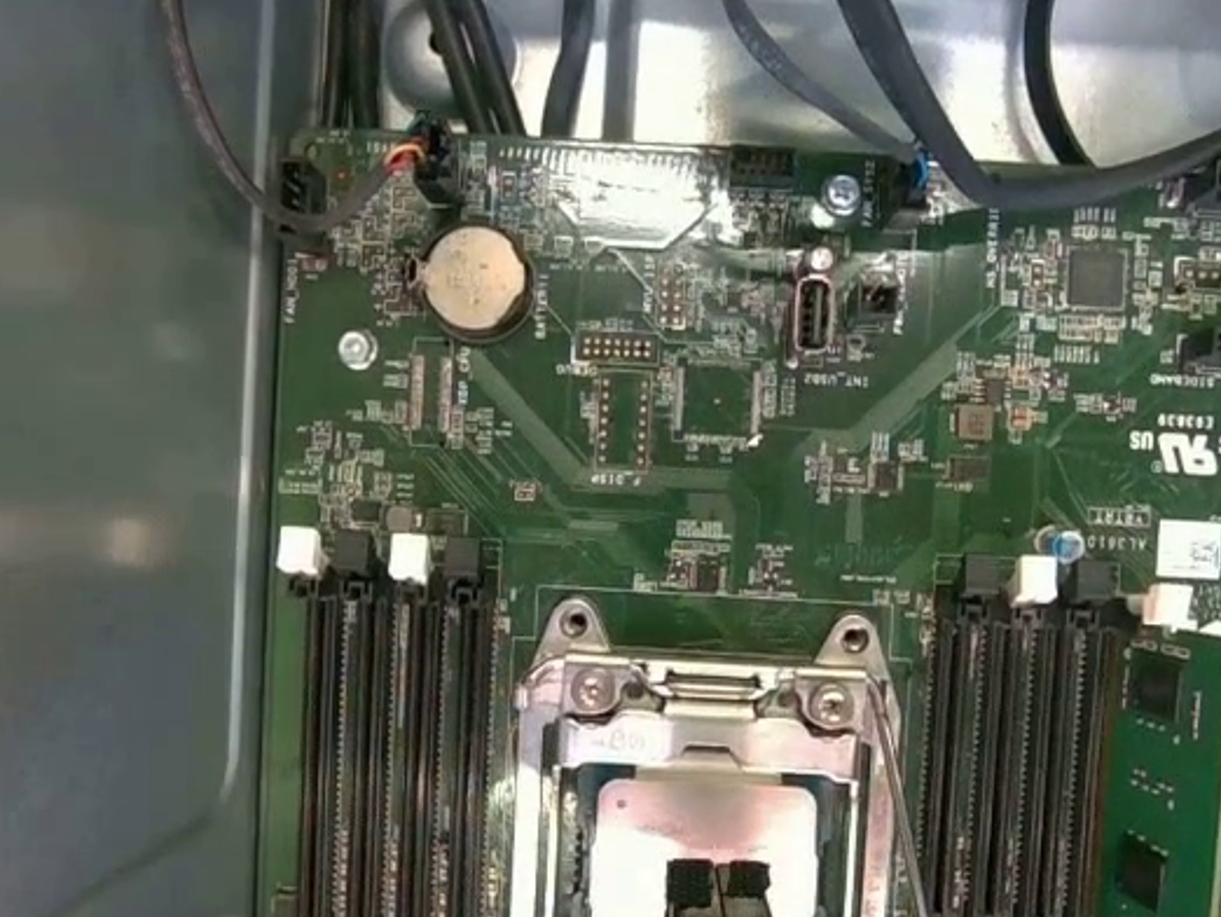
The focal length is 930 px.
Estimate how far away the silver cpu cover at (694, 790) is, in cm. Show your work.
True span ≈ 7.7 cm
Opposite edges: (515, 790), (904, 790)
Span in the image = 904 - 515 = 389 px
Depth = focal length × true span / span in the image = 930 × 7.7 / 389 = 18.4 cm
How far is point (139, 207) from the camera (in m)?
0.14
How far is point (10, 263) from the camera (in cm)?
11.3
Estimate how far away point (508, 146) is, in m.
0.18
